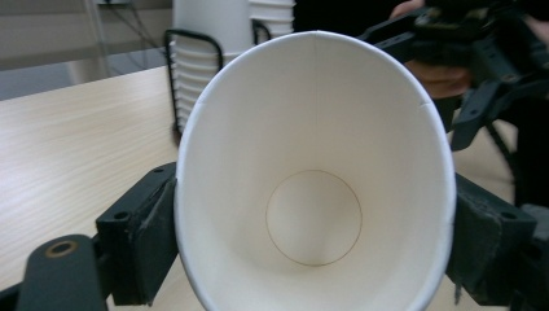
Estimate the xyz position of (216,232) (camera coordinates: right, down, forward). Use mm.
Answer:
(-19, 26, 93)

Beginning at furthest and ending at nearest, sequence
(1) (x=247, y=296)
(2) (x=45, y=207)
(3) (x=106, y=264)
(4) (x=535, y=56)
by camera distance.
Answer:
(2) (x=45, y=207) → (4) (x=535, y=56) → (1) (x=247, y=296) → (3) (x=106, y=264)

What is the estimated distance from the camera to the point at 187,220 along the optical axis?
8.0 centimetres

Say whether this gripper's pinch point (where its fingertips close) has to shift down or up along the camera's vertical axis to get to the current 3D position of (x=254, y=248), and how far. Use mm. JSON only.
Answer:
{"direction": "down", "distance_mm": 32}

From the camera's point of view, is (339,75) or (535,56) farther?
(535,56)

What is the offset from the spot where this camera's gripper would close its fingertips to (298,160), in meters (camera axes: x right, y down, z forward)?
(0.002, -0.004, 0.033)

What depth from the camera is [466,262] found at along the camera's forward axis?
70 mm

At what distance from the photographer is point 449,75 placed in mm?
204

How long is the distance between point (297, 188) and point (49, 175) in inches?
9.80

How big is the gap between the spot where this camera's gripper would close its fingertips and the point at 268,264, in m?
0.040

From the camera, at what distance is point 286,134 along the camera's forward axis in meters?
0.126

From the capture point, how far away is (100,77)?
137.3 centimetres

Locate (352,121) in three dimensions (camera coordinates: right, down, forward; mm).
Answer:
(31, -13, 107)

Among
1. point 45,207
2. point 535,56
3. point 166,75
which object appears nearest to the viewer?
point 535,56

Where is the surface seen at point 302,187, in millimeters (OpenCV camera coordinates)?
(16, 18, 153)

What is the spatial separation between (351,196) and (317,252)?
3.3 cm

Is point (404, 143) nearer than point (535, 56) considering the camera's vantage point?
Yes

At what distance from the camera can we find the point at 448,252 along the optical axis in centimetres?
7.0

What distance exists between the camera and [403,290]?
0.073 meters

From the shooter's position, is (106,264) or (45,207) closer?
(106,264)

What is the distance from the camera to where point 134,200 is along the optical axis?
2.71 inches

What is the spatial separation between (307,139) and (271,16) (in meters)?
0.235

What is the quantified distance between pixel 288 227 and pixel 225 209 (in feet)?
0.178

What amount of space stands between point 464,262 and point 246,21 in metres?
0.262

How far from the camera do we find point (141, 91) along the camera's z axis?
17.24 inches

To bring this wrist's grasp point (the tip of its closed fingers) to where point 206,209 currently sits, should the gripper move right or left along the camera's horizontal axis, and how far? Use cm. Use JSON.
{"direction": "left", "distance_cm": 3.2}

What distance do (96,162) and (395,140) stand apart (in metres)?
0.294
